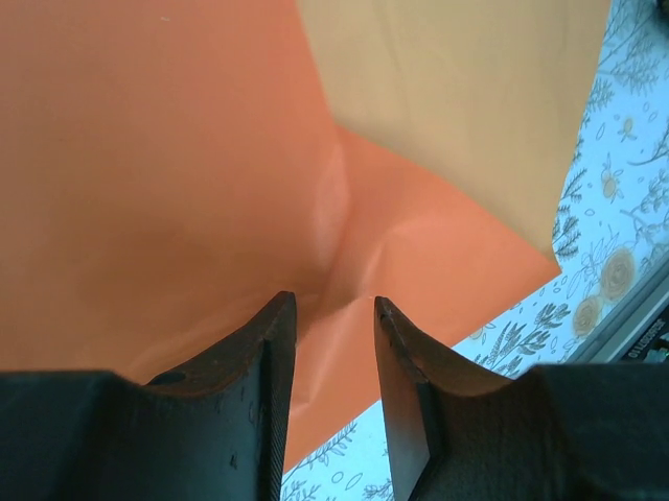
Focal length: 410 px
Operator: Has the spot at pixel (251, 269) got more than 40 centimetres of space between it and the camera? Return a boolean.
Robot: false
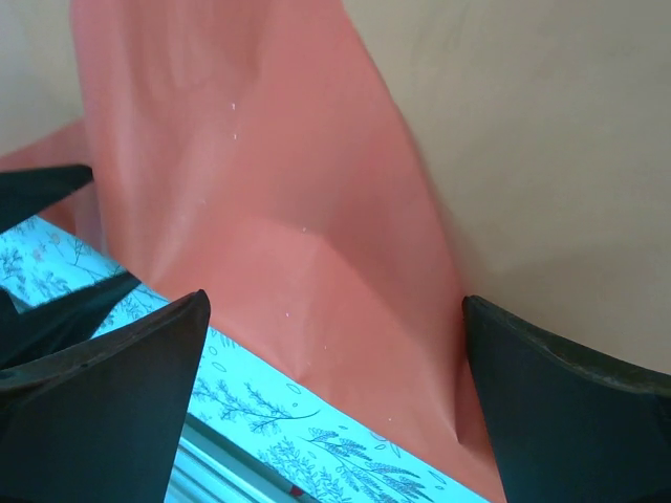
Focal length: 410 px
Operator: Has the spot at pixel (394, 47) got more than 25 centimetres of space between it and the camera? Return a boolean.
Robot: false
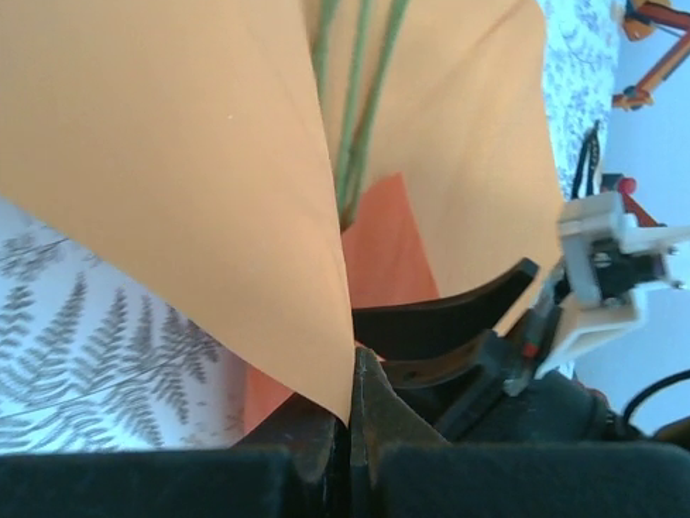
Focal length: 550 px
Operator: Has the spot at pixel (376, 133) got more than 50 centimetres of space between it and the camera? Return a boolean.
Robot: false
